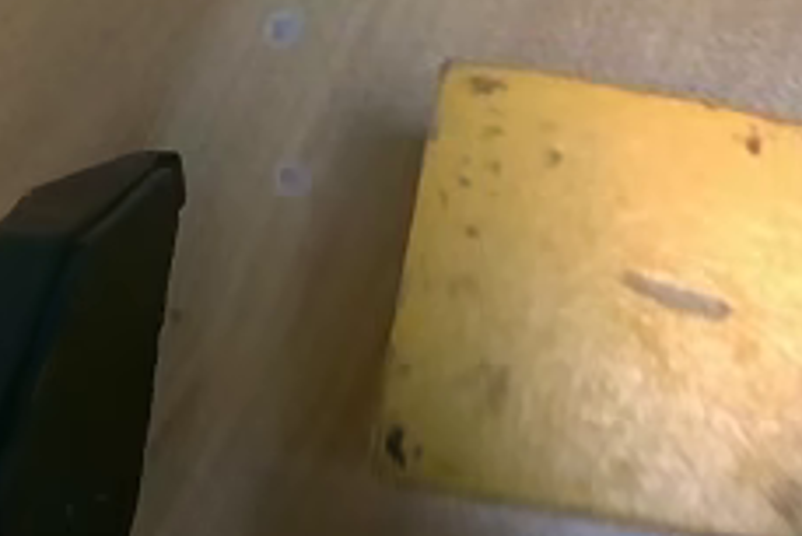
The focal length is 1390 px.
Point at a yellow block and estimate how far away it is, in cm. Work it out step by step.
Location: (625, 303)
Edges: (586, 516), (662, 95)
Span in the image = √((662 − 586)² + (516 − 95)²) = 428 px
Actual span ≈ 3.7 cm
Distance from the camera = focal length × actual span / span in the image = 1390 × 3.7 / 428 = 12.0 cm
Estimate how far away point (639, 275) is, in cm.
12.0
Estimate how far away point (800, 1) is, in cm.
16.6
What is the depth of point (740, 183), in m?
0.123
